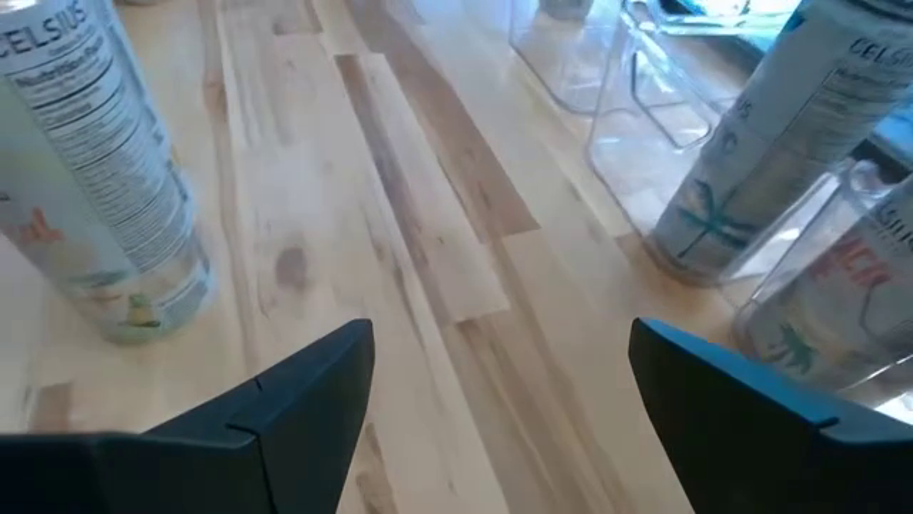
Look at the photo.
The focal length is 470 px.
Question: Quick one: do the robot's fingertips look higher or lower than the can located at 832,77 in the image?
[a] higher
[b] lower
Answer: [b]

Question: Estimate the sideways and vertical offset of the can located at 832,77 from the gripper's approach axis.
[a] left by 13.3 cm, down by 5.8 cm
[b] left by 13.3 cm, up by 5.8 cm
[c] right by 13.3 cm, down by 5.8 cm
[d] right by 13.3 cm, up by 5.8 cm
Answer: [d]

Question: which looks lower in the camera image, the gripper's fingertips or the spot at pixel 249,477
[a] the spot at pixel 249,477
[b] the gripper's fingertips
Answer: [a]

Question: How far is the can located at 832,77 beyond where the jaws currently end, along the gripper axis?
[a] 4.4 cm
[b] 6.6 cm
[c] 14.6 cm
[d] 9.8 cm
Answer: [d]

